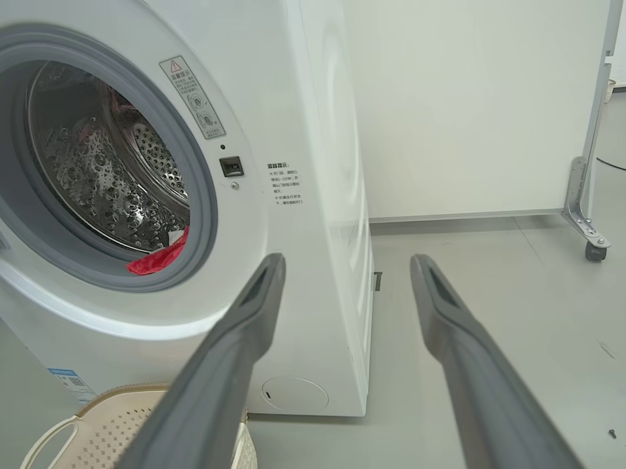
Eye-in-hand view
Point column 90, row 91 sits 53.8 centimetres from the camera.
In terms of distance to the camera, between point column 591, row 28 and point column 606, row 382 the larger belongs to point column 591, row 28.
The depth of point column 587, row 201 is 76.9 centimetres.
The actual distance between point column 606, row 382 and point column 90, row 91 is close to 95.5 centimetres.
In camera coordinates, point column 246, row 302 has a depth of 8.2 centimetres.
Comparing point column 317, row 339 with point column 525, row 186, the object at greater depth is point column 525, row 186.
